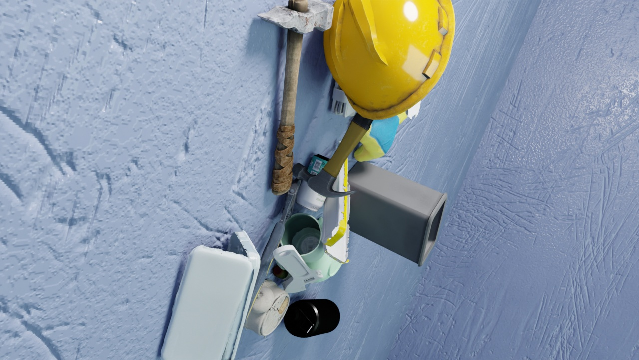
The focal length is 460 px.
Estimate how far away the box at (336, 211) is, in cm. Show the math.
Edge pixels: (346, 160), (341, 263)
True size across the line of sight ≈ 19.9 cm
Size in the image = √((346 − 341)² + (263 − 160)²) = 103 px
Depth = focal length × true size ÷ size in the image = 460 × 19.9 ÷ 103 = 88.9 cm
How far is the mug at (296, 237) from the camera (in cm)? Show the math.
Edge pixels: (305, 214), (306, 263)
True size across the line of sight ≈ 9.5 cm
Size in the image = √((306 − 305)² + (263 − 214)²) = 49 px
Depth = focal length × true size ÷ size in the image = 460 × 9.5 ÷ 49 = 89.2 cm
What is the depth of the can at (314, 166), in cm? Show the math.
Edge pixels: (326, 157), (306, 208)
True size across the line of sight ≈ 10.4 cm
Size in the image = √((326 − 306)² + (208 − 157)²) = 55 px
Depth = focal length × true size ÷ size in the image = 460 × 10.4 ÷ 55 = 87.0 cm
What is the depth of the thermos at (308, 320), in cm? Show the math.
Edge pixels: (283, 318), (340, 318)
True size across the line of sight ≈ 13.8 cm
Size in the image = 340 − 283 = 57 px
Depth = focal length × true size ÷ size in the image = 460 × 13.8 ÷ 57 = 111.4 cm
